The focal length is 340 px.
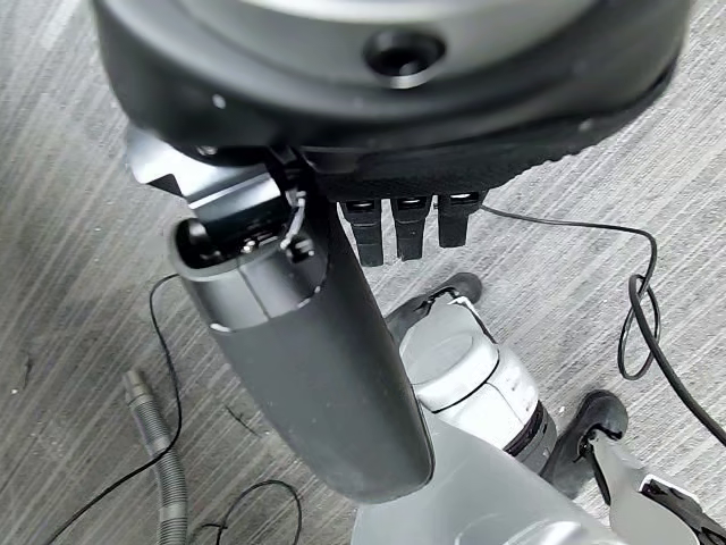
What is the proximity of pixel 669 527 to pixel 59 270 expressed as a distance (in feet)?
3.291

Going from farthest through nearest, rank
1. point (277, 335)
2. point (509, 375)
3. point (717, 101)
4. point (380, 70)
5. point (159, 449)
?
1. point (159, 449)
2. point (717, 101)
3. point (509, 375)
4. point (277, 335)
5. point (380, 70)

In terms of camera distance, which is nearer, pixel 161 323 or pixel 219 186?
pixel 219 186

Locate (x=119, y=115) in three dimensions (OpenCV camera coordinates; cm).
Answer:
(-43.4, -30.2, 61.4)

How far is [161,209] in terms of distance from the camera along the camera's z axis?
0.614 metres

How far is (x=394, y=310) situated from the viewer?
0.573 m

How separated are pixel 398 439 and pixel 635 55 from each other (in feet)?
0.281

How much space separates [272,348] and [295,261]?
0.057 feet

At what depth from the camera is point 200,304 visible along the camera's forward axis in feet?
0.215

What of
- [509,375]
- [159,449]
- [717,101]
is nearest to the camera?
[509,375]

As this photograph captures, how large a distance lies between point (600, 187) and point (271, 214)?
583 mm

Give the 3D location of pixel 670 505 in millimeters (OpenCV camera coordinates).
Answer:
(322, 231, 351)

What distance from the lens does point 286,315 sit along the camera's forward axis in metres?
0.065

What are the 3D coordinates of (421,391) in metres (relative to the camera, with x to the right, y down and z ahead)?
(0.043, 0.078, 0.249)

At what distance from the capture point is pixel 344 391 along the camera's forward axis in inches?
2.94

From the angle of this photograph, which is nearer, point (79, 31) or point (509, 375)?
point (509, 375)

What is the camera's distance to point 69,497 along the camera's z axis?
2.407 feet

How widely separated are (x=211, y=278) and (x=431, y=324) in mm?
311

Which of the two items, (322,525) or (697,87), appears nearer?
(697,87)

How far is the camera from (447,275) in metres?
0.556

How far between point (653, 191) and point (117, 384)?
0.974 meters

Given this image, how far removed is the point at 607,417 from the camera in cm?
51.2

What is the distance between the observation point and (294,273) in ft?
0.209
